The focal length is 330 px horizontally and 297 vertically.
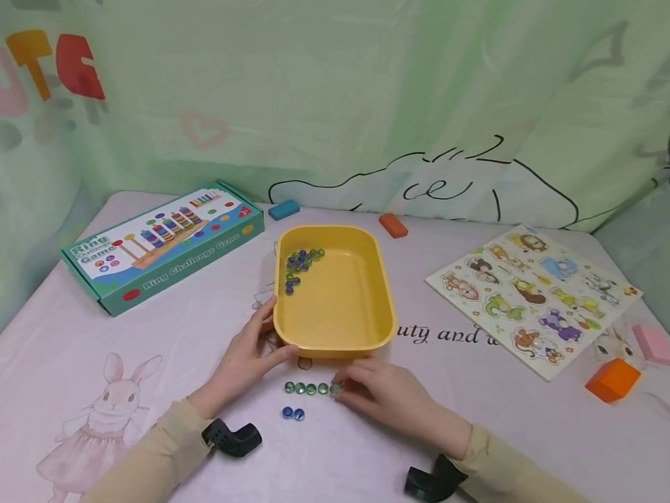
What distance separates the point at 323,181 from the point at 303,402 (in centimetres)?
42.1

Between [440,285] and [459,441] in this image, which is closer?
[459,441]

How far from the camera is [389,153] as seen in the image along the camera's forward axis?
581 mm

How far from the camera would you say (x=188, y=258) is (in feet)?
1.712

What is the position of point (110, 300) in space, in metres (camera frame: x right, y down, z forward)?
(-0.327, 0.080, 0.450)

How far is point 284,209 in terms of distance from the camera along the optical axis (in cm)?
66.0

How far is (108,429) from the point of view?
1.208ft

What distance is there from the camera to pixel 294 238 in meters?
0.576

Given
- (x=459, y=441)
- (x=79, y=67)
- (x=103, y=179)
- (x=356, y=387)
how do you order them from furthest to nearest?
(x=103, y=179)
(x=79, y=67)
(x=356, y=387)
(x=459, y=441)

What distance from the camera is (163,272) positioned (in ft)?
1.629

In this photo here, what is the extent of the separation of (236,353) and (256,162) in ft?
1.268

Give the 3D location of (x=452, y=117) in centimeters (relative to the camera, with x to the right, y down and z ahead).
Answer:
(16.8, -21.4, 51.0)

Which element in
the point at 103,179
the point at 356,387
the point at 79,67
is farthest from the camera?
the point at 103,179

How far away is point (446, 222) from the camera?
2.382 ft

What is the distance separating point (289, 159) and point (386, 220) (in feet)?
0.763

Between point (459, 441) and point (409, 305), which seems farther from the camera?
point (409, 305)

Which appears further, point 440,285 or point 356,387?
point 440,285

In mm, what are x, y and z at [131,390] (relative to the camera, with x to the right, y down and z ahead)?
(-263, 199, 402)

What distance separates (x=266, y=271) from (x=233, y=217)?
125 millimetres

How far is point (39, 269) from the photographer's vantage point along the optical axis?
485 millimetres

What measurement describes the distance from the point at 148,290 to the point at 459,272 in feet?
1.711

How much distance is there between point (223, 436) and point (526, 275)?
562 millimetres

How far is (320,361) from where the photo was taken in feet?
1.560
